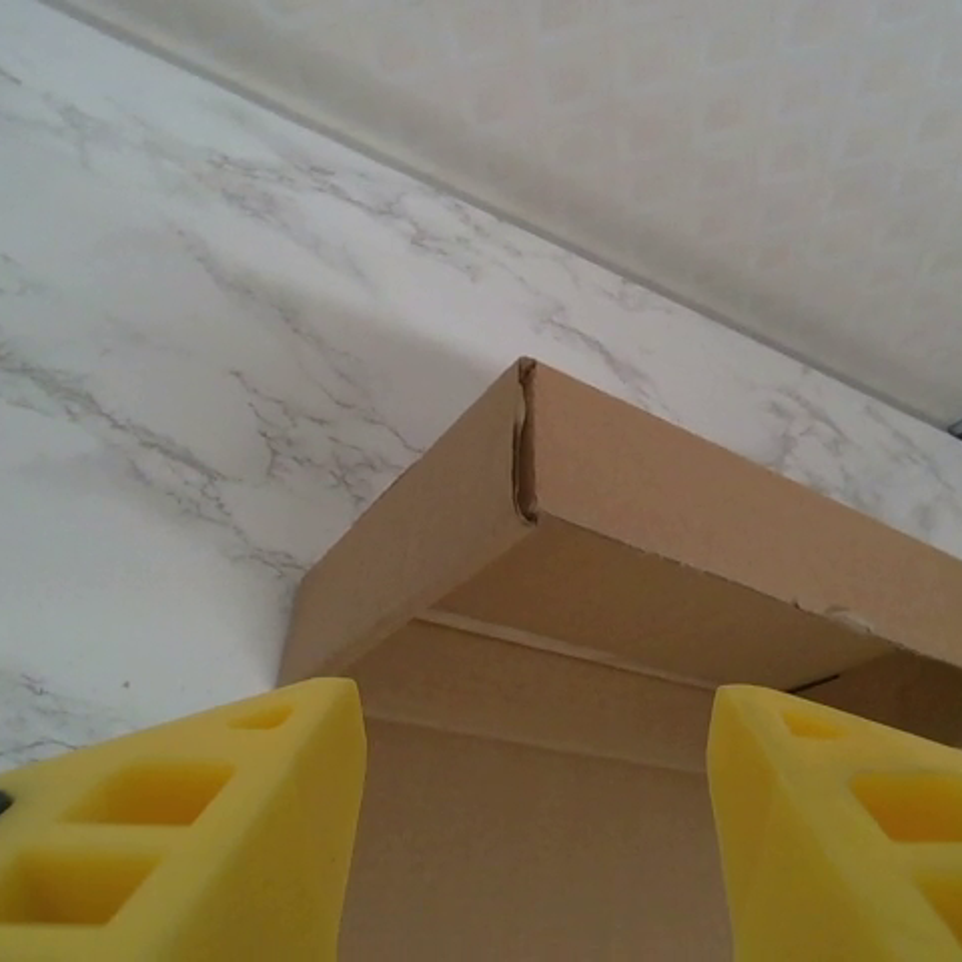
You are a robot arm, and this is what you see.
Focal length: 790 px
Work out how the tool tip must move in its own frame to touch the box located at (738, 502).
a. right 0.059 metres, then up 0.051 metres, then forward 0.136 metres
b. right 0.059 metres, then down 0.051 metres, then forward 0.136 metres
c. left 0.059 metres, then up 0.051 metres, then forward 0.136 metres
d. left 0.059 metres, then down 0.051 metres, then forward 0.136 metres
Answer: b
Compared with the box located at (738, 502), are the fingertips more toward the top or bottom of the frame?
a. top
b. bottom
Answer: b
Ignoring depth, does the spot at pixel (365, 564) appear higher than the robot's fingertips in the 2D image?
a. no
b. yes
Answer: b
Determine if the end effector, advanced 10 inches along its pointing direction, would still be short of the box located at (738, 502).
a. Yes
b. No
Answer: b
